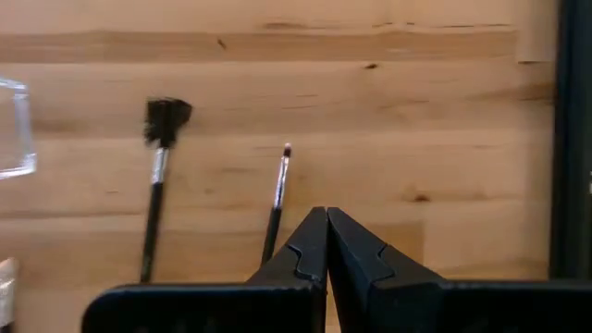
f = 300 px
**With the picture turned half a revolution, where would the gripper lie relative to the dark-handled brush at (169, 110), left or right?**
left

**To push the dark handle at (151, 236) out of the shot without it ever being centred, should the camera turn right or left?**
right

